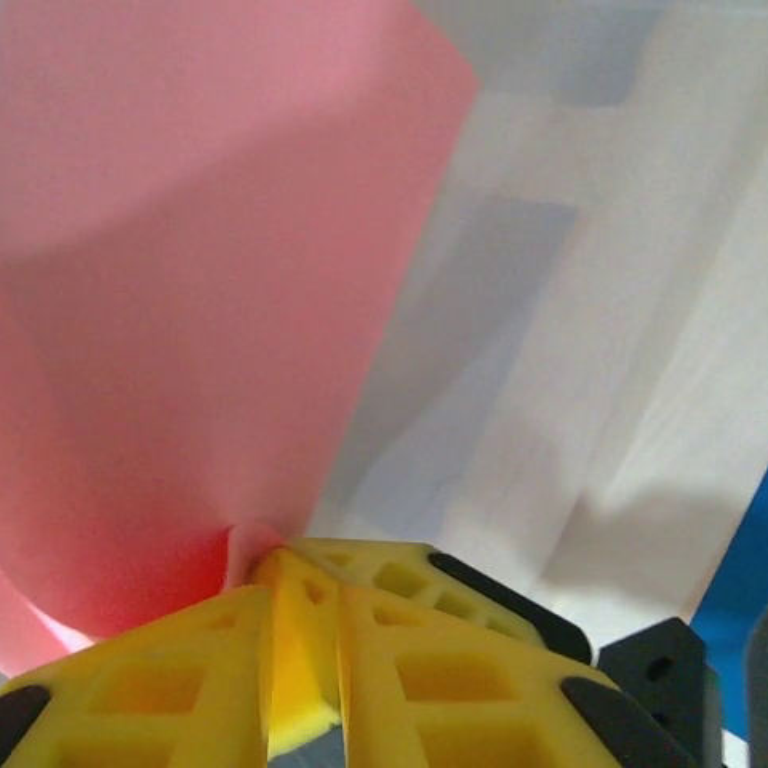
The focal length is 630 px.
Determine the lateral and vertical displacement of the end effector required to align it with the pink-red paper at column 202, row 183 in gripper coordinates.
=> 1.5cm left / 5.9cm up
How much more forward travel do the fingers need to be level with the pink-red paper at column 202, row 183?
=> around 2.4cm
